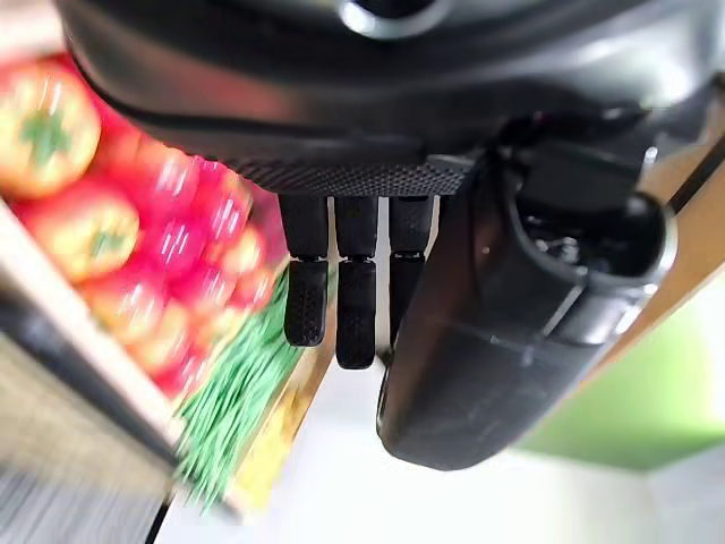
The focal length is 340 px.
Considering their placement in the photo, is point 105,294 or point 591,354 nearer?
point 591,354

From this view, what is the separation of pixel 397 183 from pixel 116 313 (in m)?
0.288

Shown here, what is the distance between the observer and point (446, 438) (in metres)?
0.085

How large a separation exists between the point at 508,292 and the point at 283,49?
4.4 cm

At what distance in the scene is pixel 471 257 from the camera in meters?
0.055

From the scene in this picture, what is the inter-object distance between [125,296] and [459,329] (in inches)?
12.00

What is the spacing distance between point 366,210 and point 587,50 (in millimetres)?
110

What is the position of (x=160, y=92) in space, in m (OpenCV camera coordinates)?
(-0.030, -0.026, 0.046)

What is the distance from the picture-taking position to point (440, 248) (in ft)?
0.205

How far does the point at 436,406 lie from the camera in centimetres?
7.6

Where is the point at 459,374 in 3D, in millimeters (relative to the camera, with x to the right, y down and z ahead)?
(15, 17, 67)

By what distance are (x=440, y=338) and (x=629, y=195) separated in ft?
0.121

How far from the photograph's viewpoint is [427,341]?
2.66 inches

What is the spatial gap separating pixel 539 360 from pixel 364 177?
0.052 meters

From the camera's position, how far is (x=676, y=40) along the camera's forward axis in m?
0.038

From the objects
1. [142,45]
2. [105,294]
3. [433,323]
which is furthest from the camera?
[105,294]

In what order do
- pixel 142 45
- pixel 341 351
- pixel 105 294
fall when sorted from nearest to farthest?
pixel 142 45 < pixel 341 351 < pixel 105 294

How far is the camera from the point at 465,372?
0.217 ft

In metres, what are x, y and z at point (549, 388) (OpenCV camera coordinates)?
(0.032, 0.019, 0.066)

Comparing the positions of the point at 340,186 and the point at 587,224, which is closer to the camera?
the point at 587,224

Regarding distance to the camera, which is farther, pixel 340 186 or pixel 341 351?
pixel 341 351

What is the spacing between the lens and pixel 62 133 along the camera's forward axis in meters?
0.197

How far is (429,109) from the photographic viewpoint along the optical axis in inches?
1.76
